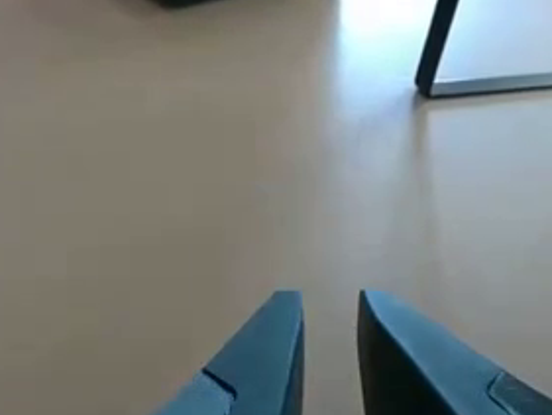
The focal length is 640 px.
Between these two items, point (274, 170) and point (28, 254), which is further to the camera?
point (274, 170)

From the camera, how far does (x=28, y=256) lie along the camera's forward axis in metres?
0.17

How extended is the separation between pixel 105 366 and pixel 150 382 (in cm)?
1.2

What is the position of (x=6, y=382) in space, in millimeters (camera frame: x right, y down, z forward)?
(-60, 39, 144)

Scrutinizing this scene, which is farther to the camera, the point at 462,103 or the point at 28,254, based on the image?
the point at 462,103

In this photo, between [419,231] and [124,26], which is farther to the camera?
[124,26]

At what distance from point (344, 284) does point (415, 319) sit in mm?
88

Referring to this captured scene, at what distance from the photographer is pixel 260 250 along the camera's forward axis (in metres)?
0.19

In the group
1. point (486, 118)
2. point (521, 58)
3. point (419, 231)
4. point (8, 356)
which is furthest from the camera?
point (521, 58)

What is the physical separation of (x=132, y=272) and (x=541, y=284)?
12.1 cm

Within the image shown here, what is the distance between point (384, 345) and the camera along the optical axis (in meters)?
0.09

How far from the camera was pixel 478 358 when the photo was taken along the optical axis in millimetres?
80

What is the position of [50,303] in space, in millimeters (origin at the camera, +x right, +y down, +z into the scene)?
(-57, 24, 162)

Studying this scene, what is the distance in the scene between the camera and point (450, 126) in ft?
0.85

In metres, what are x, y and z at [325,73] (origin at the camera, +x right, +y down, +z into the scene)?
(0.021, -0.057, 0.279)

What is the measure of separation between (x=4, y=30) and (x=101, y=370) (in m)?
0.18

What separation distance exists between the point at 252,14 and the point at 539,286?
0.636 ft

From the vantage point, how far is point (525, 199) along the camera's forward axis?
0.745 ft

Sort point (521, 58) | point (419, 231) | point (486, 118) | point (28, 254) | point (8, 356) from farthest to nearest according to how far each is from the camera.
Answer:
1. point (521, 58)
2. point (486, 118)
3. point (419, 231)
4. point (28, 254)
5. point (8, 356)

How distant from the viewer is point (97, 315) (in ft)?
0.53

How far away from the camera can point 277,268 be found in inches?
7.23

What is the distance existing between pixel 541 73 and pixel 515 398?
27.2 cm

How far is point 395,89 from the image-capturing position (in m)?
0.28
